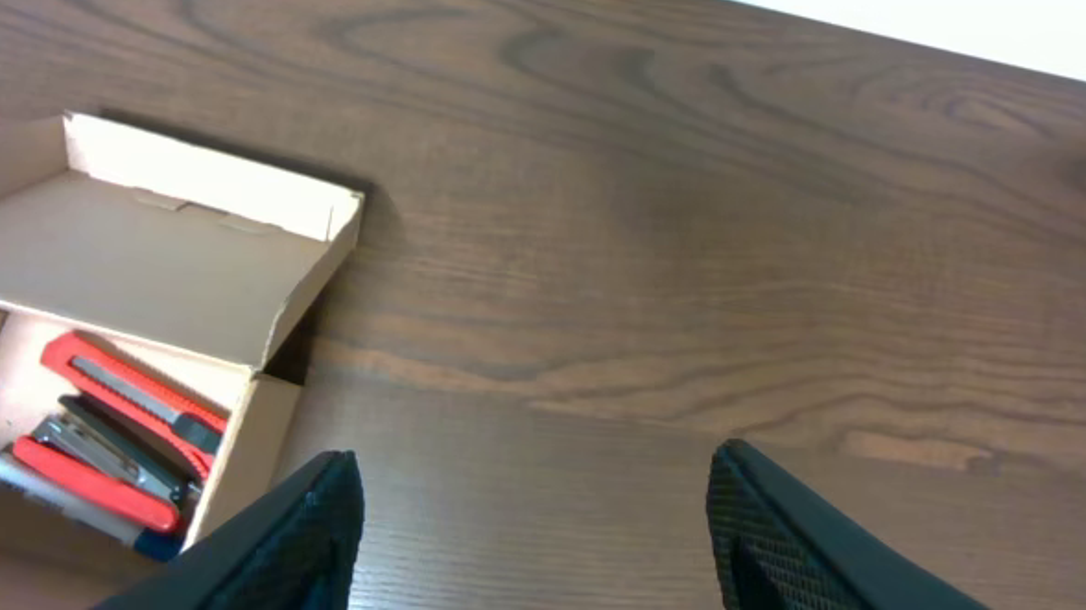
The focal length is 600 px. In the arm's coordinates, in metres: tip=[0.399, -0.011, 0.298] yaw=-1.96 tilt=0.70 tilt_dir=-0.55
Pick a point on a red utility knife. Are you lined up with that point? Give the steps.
Red utility knife: at (104, 491)
Going straight down, the gripper lands at: (470, 451)
Error right in the image ≈ -0.209 m
Error up in the image ≈ -0.023 m
Image right, in the arm's axes = (cos(yaw), sin(yaw)) = (cos(-1.96), sin(-1.96)) = (-0.379, -0.925)
Image up, in the arm's axes = (-sin(yaw), cos(yaw)) = (0.925, -0.379)
Move = error right × image right + error up × image up = -0.209 × (-0.379, -0.925) + (-0.023) × (0.925, -0.379) = (0.058, 0.202) m
Goal = tip + move = (0.399, -0.011) + (0.058, 0.202) = (0.457, 0.191) m
Distance to move = √(0.058² + 0.202²) = 0.210 m
Lined up (within 0.02 m)? 0.210 ≥ 0.02, so no
